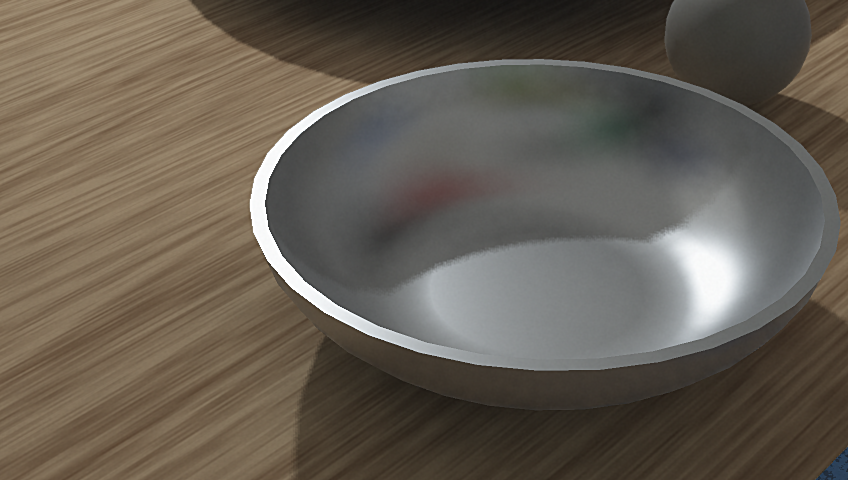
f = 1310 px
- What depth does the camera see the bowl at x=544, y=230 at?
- 30.3 centimeters
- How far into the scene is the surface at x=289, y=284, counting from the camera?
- 24.2 centimeters
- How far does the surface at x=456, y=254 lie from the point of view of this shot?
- 29.5 centimeters
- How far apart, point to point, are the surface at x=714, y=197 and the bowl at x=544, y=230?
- 3.9 centimeters
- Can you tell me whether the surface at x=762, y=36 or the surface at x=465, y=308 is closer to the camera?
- the surface at x=465, y=308
